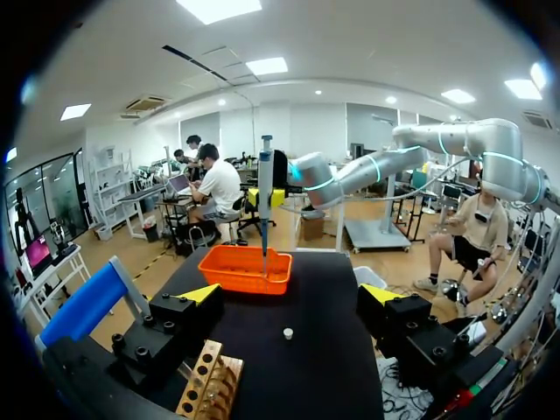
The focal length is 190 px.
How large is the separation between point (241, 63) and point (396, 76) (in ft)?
8.660

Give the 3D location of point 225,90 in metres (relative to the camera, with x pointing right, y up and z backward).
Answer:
(-1.312, 2.675, -3.053)

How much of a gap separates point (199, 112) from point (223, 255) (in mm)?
5527

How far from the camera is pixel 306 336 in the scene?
1.302 feet

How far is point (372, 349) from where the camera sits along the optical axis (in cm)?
33.2

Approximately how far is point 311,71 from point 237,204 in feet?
8.956

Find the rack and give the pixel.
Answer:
[206, 389]

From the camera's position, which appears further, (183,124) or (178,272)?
(183,124)

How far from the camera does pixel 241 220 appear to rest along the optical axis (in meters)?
2.853

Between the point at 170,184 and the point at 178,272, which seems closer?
the point at 178,272

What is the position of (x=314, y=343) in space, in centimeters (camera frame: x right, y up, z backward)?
(6.5, -30.5, -37.6)

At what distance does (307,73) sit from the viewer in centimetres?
268.5

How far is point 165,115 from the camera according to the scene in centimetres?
373.3

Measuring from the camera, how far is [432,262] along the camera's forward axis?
130.1 cm

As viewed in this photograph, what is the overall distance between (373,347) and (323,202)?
44.7 centimetres

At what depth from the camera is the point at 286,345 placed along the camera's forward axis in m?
0.375

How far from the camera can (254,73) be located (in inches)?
94.91

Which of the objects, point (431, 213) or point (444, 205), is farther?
point (431, 213)
